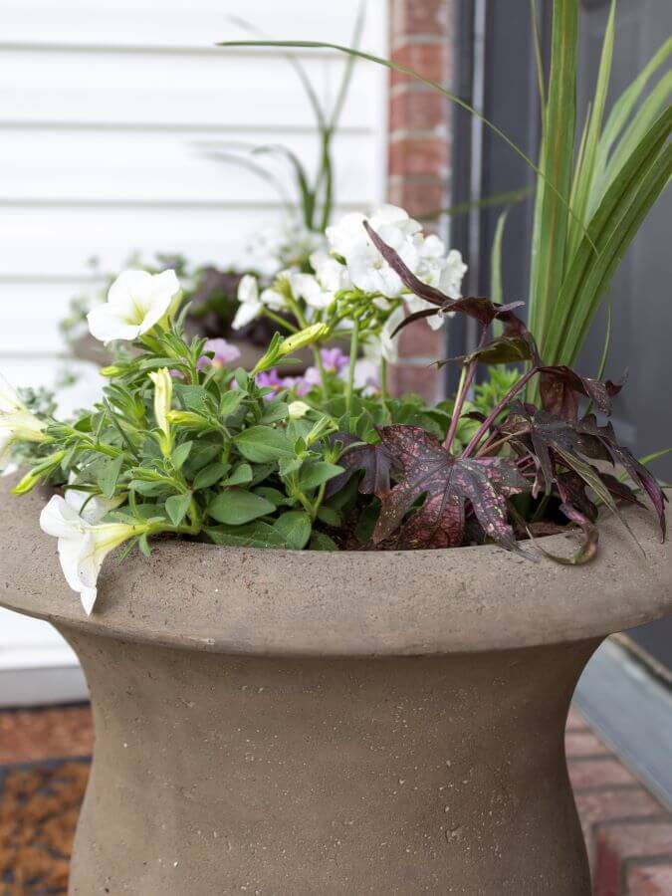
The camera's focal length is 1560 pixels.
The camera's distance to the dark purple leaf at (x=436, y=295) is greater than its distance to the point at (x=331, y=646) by 14.1 centimetres.
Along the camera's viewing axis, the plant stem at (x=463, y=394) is 100.0 centimetres out.
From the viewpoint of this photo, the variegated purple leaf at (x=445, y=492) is 92.7 centimetres away.
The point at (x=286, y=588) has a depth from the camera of 86.6 centimetres.
